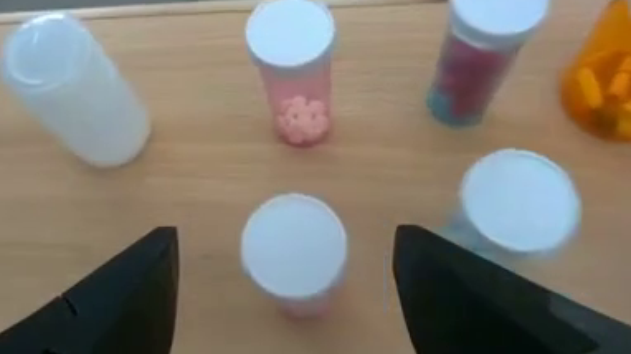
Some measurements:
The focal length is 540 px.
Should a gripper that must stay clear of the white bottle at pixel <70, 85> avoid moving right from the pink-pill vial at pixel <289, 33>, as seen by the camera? No
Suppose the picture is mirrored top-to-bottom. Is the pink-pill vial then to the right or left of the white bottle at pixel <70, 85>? Right
